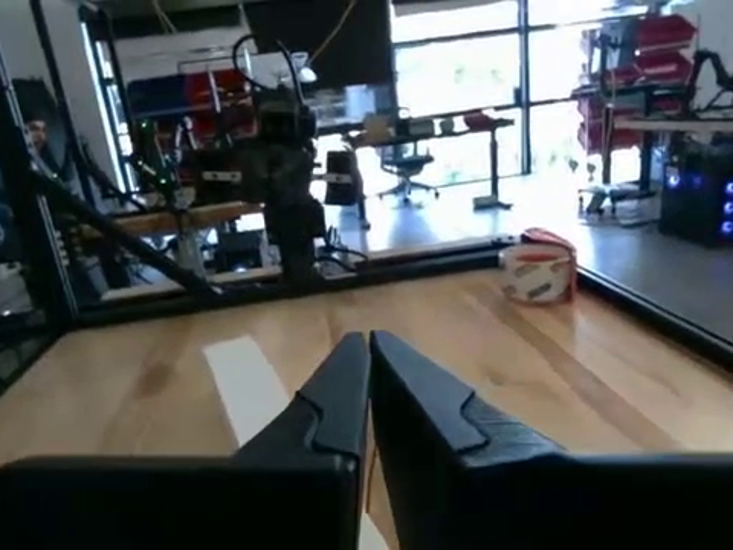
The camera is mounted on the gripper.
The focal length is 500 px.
- Range to the surface at (x=510, y=165)?
1) 8.10 m
2) 4.29 m
- 2
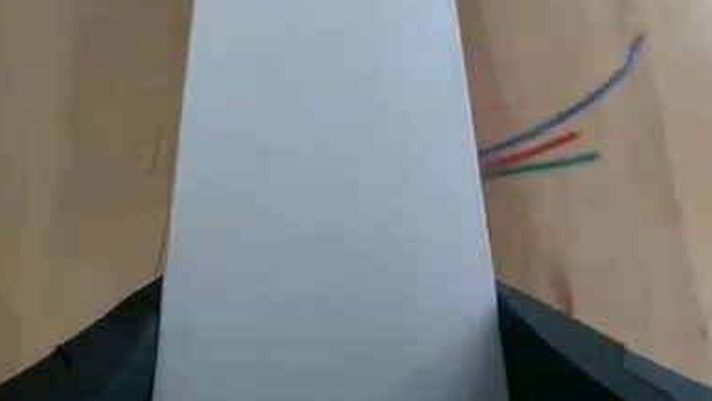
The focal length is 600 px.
- Range to the surface at (x=514, y=304)?
1) 0.13 m
2) 0.09 m
- 2
